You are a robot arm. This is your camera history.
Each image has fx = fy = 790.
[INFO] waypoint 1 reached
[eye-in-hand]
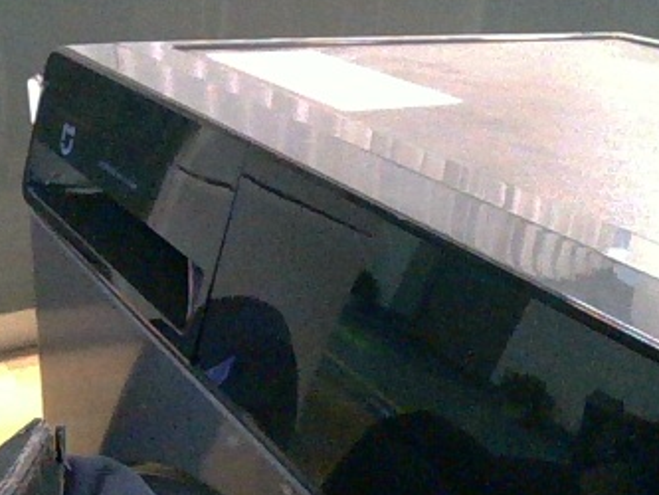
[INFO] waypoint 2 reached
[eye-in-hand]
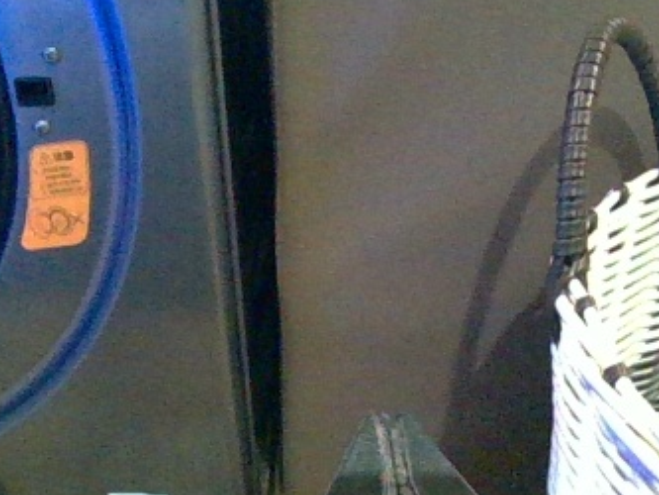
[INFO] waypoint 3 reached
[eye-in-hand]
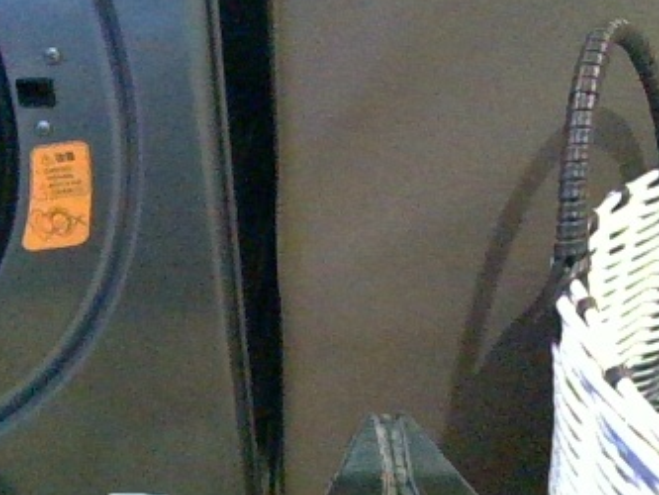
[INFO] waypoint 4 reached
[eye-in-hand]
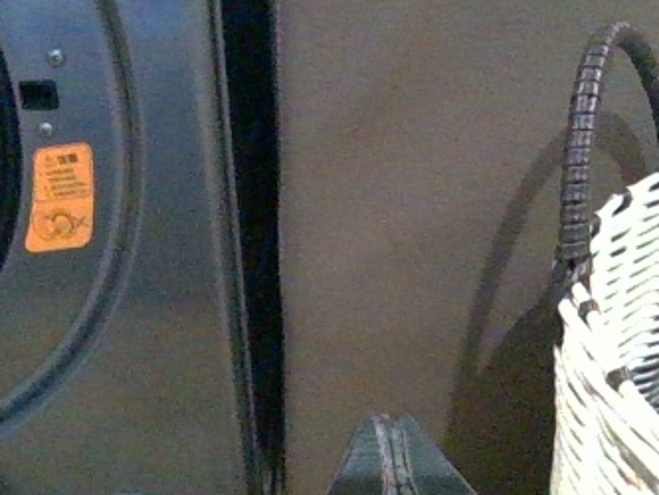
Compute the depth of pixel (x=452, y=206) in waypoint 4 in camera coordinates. 438 millimetres.
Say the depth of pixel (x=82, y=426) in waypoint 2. 496 millimetres.
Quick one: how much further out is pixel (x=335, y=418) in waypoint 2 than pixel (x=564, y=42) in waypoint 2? 130 millimetres.
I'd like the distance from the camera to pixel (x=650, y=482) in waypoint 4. 222 millimetres.
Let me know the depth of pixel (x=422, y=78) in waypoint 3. 399 millimetres.
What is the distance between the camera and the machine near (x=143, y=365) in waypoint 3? 470 millimetres.
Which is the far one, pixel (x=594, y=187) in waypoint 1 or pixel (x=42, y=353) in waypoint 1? Pixel (x=42, y=353) in waypoint 1.
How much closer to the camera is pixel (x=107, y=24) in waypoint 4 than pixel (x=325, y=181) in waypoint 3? 62 millimetres.
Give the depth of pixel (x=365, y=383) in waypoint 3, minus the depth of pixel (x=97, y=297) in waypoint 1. 115 millimetres.
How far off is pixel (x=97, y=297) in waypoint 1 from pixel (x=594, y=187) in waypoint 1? 240 millimetres.
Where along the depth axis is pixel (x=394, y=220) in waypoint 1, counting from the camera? 232 millimetres.
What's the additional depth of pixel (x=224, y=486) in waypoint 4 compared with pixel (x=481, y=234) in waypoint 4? 78 millimetres.
